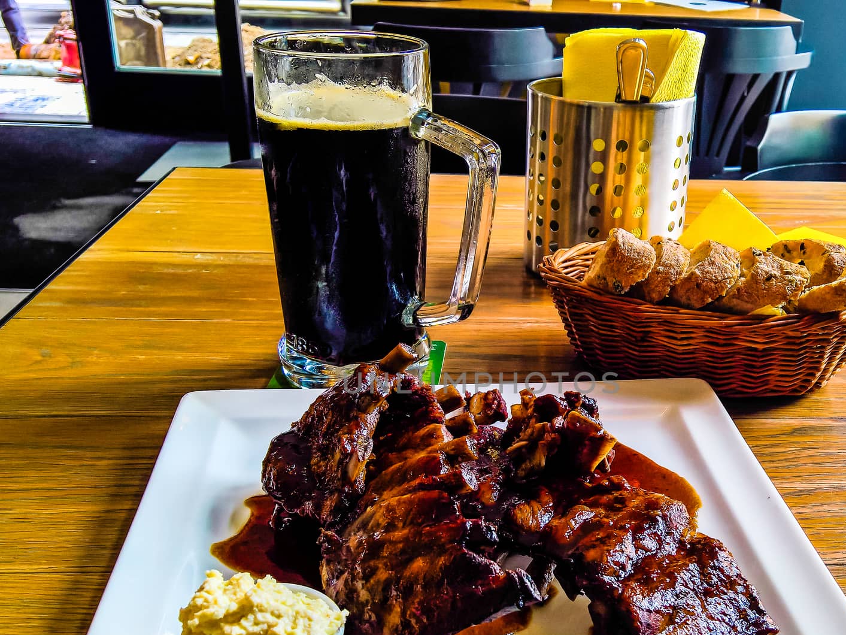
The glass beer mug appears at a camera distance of 55.4 centimeters.
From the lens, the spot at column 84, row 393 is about 61.4 centimeters away.
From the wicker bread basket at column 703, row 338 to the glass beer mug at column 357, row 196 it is 18.8 centimeters.
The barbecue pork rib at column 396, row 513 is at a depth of 45.6 centimeters.
